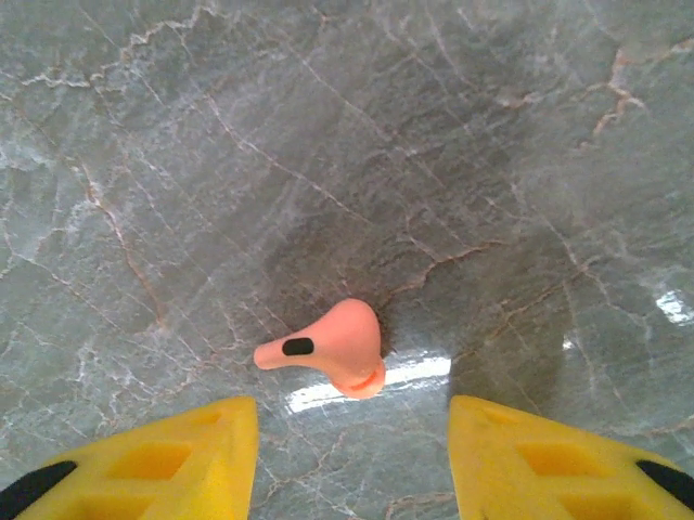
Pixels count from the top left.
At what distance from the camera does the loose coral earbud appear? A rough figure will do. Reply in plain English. Maybe 9 cm.
